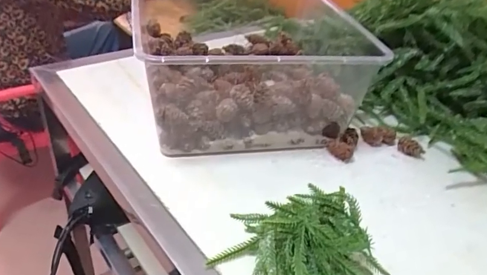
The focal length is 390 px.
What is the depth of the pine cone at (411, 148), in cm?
54.7
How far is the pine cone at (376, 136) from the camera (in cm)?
56.1
